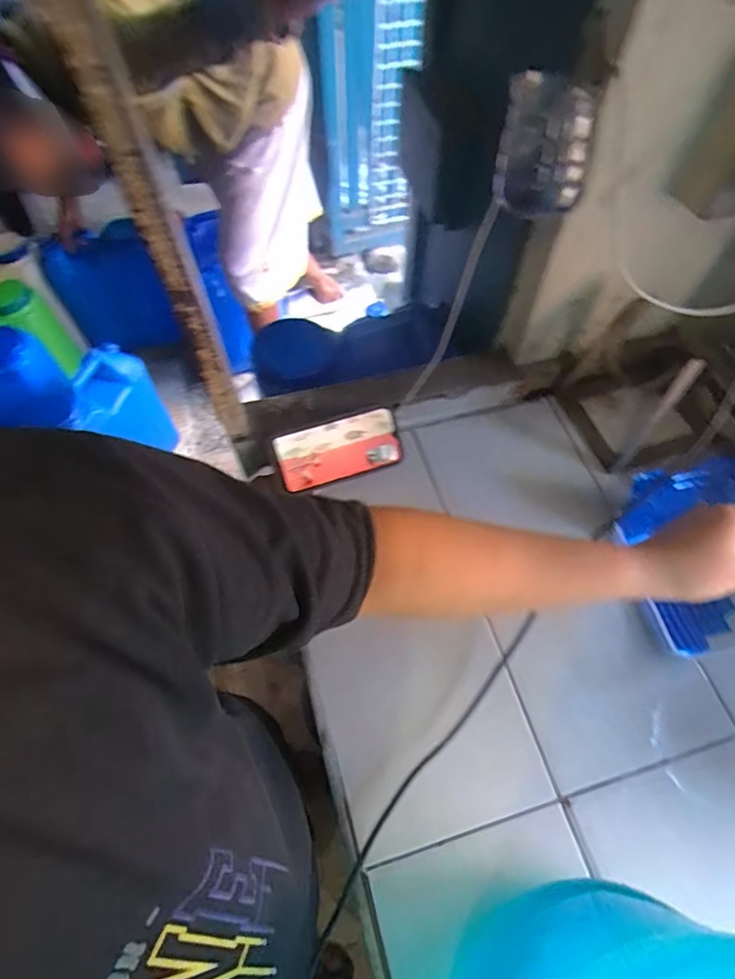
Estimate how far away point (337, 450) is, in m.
0.630
